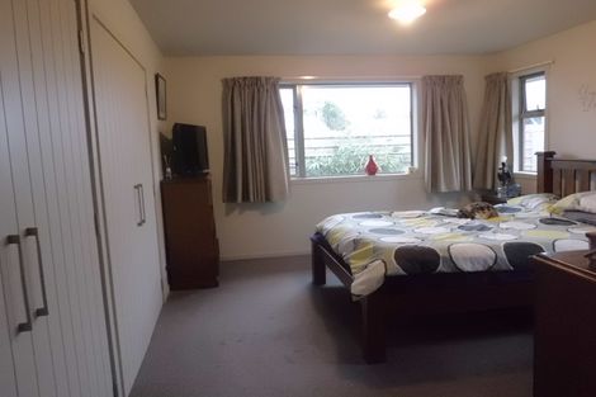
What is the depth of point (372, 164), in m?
5.34
